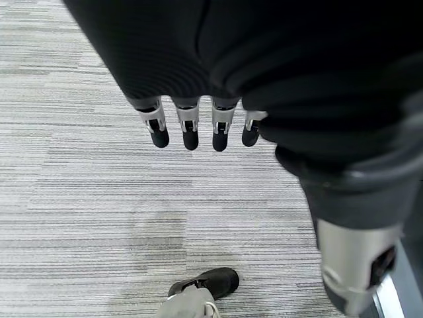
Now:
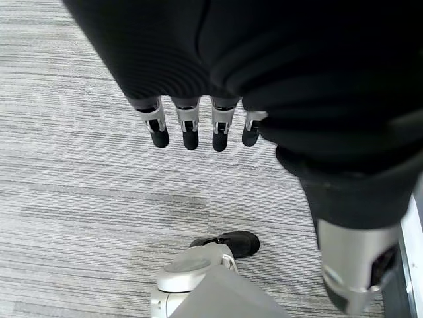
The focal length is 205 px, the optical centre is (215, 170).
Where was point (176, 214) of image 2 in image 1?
[152, 259]
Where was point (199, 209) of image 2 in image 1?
[176, 249]
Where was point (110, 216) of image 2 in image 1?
[81, 269]
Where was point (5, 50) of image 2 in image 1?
out of view
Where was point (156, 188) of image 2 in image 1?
[130, 232]
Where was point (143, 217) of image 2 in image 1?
[117, 266]
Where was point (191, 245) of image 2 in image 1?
[170, 291]
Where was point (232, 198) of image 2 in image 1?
[208, 234]
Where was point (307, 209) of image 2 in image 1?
[280, 237]
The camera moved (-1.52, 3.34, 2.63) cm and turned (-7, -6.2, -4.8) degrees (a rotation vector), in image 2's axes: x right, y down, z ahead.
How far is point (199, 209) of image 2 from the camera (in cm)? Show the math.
In image 1: (176, 249)
Lens distortion: small
Without the rotation = (176, 249) rotated by (7, 6.2, 4.8) degrees = (195, 218)
Disparity in y = 218 - 209 = 9 px, too small to triangulate
Estimated depth ≈ 59.1 cm
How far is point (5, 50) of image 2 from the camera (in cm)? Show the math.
In image 1: out of view, so can't triangulate
Estimated depth ≈ 80.0 cm
